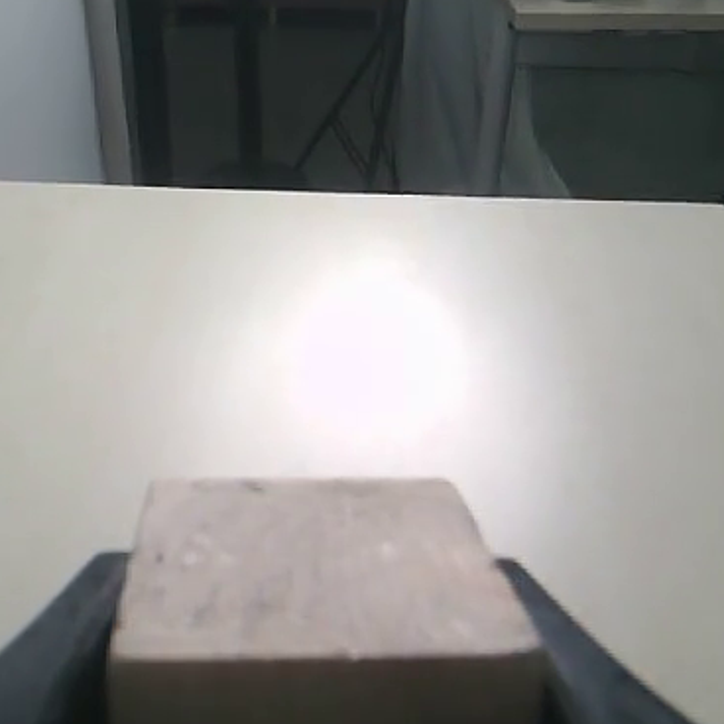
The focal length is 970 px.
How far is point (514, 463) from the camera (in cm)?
53.8
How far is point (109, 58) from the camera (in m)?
1.375
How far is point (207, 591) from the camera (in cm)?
9.7
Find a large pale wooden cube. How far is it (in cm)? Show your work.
Position in the image: (329, 665)
Edge pixels: (111, 681), (540, 681)
Span in pixels = 540 − 111 = 429 px
Physical span ≈ 3.8 cm
Distance from the camera = focal length × physical span / span in pixels = 970 × 3.8 / 429 = 8.6 cm
